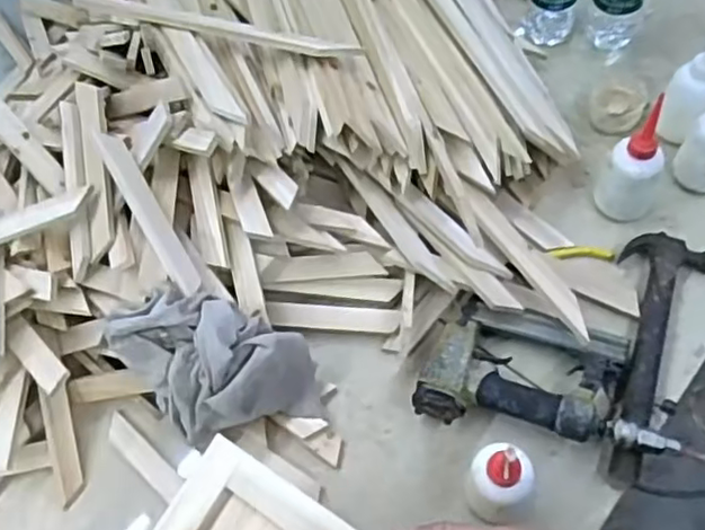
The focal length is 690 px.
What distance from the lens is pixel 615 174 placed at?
2.484 ft

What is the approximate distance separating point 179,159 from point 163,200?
0.187ft

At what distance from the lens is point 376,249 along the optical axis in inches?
30.07

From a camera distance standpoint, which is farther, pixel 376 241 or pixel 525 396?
pixel 376 241

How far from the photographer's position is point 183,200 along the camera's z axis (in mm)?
768

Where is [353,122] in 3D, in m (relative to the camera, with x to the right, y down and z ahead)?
(0.001, -0.152, 0.741)

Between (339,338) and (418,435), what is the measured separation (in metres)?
0.143

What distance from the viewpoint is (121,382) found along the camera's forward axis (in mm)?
761

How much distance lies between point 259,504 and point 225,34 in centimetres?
56.3

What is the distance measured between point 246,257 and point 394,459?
0.262 metres

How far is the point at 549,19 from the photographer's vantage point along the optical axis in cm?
94.4

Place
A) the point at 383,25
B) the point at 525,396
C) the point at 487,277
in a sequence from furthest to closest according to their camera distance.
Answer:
the point at 383,25 > the point at 487,277 > the point at 525,396

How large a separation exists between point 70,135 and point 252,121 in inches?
7.55

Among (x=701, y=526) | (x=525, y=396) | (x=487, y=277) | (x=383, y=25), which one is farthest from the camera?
(x=701, y=526)

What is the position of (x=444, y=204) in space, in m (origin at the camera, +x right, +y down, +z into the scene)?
(0.101, -0.066, 0.761)

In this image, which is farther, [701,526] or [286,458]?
[701,526]

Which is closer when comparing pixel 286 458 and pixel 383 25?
pixel 286 458

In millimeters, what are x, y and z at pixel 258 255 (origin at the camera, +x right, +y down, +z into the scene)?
(-104, -11, 765)

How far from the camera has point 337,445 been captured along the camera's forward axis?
717mm

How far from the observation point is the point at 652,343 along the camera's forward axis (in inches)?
27.85

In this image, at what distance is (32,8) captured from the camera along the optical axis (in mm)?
1052

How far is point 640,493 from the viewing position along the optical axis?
1.250m

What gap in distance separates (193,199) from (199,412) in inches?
9.26
